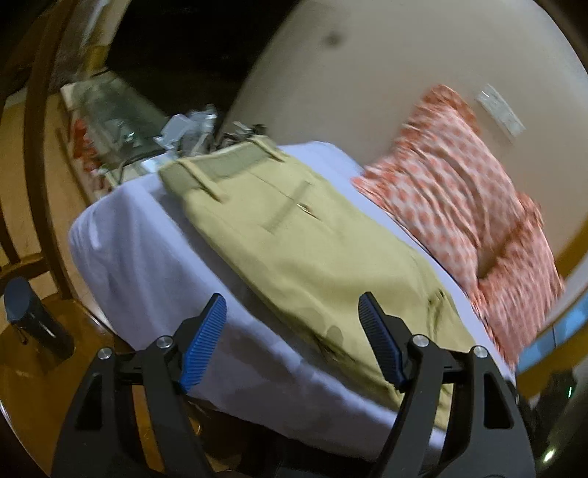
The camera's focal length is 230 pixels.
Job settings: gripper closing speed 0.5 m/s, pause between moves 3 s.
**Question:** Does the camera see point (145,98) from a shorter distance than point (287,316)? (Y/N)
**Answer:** N

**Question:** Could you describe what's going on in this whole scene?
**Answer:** A tilted view shows a bed with a pale sheet, an olive-beige cover laid over it and red-and-white patterned pillows at one end. Dark gripper fingers with blue inner pads reach in from the bottom edge. On the left are a glass-topped surface with items on it, a curved dark wooden piece and a shiny brown floor.

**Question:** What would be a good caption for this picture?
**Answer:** A robot gripper faces a bed with a rumpled olive-beige cover and red-and-white patterned pillows.

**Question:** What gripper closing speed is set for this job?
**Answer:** 0.5 m/s

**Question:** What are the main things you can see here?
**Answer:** Bed, pale sheet, olive-beige cover, patterned pillows, glass-topped surface, dark cylindrical object, gripper fingers

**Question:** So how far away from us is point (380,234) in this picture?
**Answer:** Maybe 29.3 cm.

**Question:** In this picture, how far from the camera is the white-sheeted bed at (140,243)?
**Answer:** Roughly 14.0 cm from the viewpoint.

